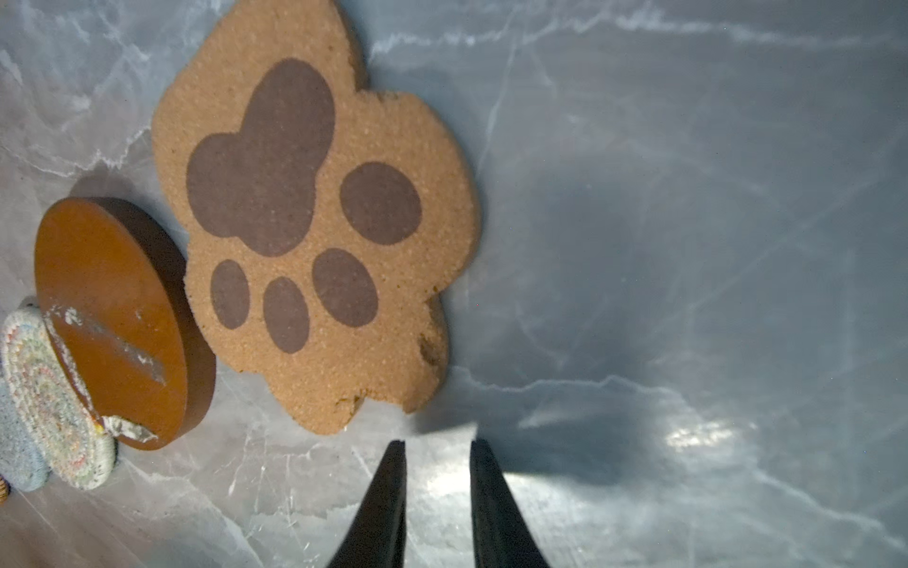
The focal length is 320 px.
| approach-axis distance from the gripper tips to the scuffed brown wooden disc near (137, 358) | 46 millimetres |
| wrist-cam TCP alignment to the tan paw-print coaster near (317, 184) | 35 millimetres left; 68 millimetres up |
| the scuffed brown wooden disc near (137, 358) lateral position vs fingertips | 129 millimetres left |
| fingertips to the tan paw-print coaster near (317, 184) along approach axis | 30 millimetres |
